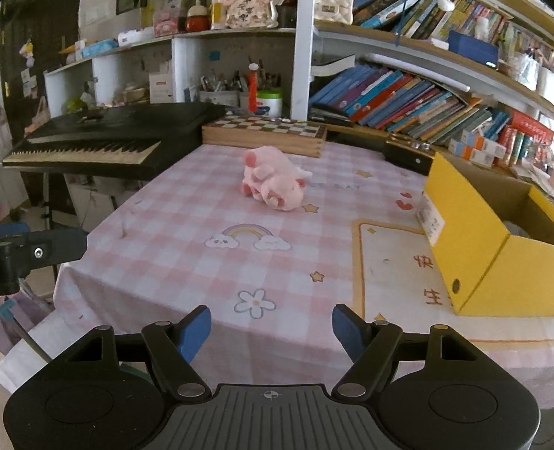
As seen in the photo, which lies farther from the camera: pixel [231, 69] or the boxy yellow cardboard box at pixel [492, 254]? pixel [231, 69]
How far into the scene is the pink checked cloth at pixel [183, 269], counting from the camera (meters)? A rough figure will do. around 0.30 metres
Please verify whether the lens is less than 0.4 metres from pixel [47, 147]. nope
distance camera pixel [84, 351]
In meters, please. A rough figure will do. around 0.06 metres
